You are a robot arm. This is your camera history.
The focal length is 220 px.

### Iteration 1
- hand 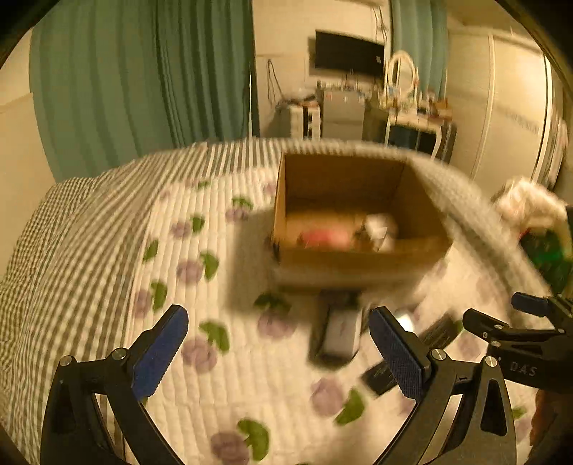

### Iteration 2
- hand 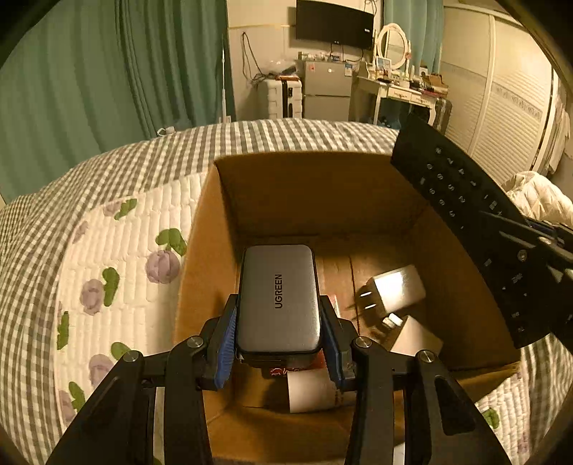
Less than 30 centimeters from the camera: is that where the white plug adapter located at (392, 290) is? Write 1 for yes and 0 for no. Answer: 1
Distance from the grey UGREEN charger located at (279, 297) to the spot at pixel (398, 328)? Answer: 13.2 centimeters
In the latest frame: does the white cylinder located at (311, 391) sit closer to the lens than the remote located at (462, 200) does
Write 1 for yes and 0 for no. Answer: 0
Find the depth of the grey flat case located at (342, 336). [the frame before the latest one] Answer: 22.5 centimeters
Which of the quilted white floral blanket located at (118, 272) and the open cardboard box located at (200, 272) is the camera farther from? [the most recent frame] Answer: the quilted white floral blanket
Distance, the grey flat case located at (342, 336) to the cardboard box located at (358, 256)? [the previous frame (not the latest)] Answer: 9.3 centimeters
